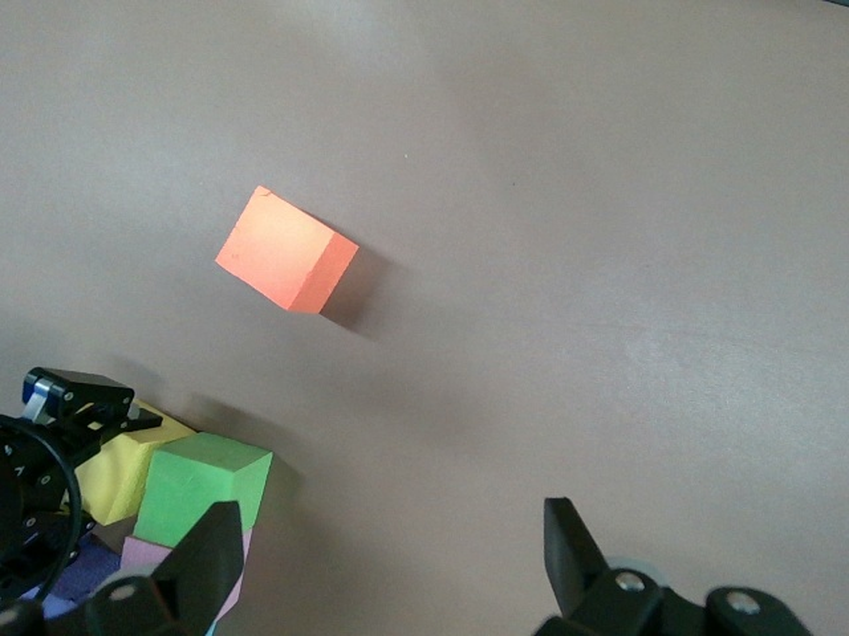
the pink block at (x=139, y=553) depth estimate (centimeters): 33.4
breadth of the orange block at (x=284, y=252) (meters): 0.077
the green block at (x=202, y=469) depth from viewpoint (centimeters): 33.1
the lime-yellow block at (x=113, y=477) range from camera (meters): 0.337
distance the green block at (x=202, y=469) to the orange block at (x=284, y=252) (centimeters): 15.1
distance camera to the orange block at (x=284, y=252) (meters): 0.325
